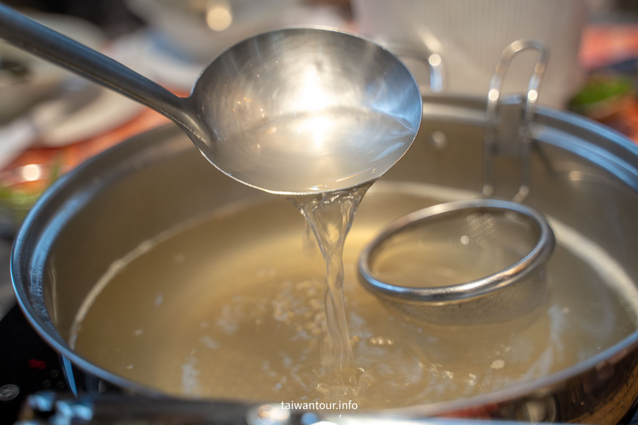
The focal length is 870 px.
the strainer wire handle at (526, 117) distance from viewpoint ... 35.0 centimeters
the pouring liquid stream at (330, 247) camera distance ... 32.1 centimeters
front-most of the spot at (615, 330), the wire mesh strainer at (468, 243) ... the spot at (615, 330)
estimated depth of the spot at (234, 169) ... 30.7 centimeters
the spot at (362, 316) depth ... 34.1 centimeters
